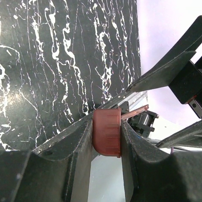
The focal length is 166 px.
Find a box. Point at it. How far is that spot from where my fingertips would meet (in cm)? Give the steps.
Where the fingertips would meet: at (106, 122), depth ~ 14.9 cm
Box: at (107, 133), depth ~ 12.8 cm
Forward = object depth - fingertip depth = 12.8 - 14.9 = -2.1 cm
Right of the fingertips ~ 0.1 cm
Down from the fingertips ~ 0.6 cm
Total distance = sqrt(forward**2 + right**2 + down**2) = sqrt((-2.1)**2 + 0.1**2 + 0.6**2) = 2.2 cm
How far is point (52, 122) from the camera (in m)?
0.384
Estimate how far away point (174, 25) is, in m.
0.624
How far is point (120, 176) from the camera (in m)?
0.710
